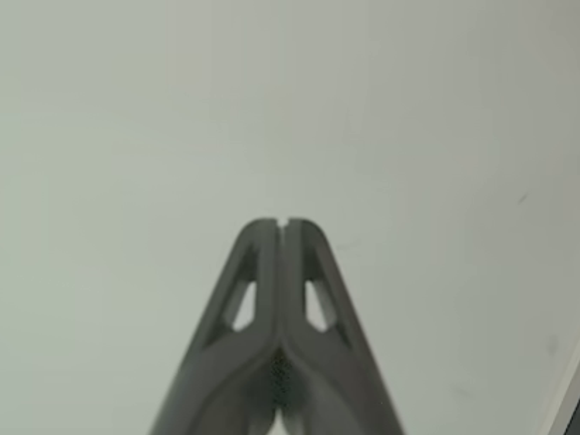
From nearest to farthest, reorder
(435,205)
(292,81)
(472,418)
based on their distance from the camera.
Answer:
(292,81), (435,205), (472,418)

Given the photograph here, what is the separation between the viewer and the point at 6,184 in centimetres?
66.9

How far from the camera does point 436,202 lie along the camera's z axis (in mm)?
710

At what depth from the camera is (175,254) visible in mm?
724

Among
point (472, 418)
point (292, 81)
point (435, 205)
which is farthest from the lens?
point (472, 418)

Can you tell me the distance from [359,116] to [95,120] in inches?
9.76

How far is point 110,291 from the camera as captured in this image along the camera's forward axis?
0.745 metres

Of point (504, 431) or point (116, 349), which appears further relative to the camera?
point (504, 431)

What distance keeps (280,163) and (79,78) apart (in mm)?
202

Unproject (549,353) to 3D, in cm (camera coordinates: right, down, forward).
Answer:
(31.1, 16.3, 82.7)

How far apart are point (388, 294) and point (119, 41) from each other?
39.0 cm

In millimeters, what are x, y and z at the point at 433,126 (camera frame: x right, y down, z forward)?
(139, -89, 665)

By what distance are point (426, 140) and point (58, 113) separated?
0.350 meters

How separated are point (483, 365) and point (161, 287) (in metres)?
0.394

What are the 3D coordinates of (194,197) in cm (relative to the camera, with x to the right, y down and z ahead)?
(-9.6, -2.1, 69.1)

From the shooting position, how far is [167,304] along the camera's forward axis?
29.82 inches

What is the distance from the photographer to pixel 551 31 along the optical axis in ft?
2.037

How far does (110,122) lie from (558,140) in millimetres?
435

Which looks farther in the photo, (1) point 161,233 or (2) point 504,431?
(2) point 504,431

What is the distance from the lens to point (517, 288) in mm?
774

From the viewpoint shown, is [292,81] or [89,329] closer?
[292,81]

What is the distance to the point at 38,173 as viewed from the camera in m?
0.666

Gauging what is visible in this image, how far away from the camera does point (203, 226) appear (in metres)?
0.709
